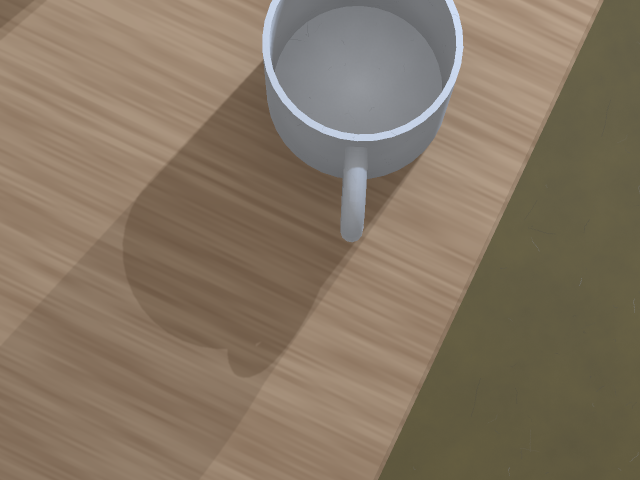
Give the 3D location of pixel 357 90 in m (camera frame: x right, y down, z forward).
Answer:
(0.018, -0.070, 0.934)

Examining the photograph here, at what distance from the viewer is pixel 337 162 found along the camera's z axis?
89.5 cm

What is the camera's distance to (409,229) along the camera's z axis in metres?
0.929

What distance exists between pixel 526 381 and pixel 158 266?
957 mm

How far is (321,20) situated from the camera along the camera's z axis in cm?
93.9

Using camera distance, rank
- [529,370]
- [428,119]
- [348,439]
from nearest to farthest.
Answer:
[428,119], [348,439], [529,370]

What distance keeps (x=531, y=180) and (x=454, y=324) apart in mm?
154

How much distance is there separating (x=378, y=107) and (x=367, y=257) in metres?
0.071

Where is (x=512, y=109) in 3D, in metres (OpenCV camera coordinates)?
(0.091, -0.062, 0.938)

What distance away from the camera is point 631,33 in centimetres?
188.6

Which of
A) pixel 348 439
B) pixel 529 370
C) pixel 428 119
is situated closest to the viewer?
pixel 428 119

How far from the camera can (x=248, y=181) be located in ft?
3.058

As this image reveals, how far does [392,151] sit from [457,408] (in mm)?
982

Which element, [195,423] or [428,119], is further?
[195,423]

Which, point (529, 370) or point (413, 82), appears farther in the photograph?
point (529, 370)

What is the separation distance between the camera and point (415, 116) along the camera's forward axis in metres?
0.933

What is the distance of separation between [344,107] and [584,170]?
0.963 meters

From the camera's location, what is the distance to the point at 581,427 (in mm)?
1832

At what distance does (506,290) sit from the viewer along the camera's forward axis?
1.850m

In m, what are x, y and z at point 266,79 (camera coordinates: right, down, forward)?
(-0.023, -0.070, 0.871)

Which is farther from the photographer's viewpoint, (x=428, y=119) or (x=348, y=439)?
(x=348, y=439)

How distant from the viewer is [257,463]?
2.997 ft

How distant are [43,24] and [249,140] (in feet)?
0.370
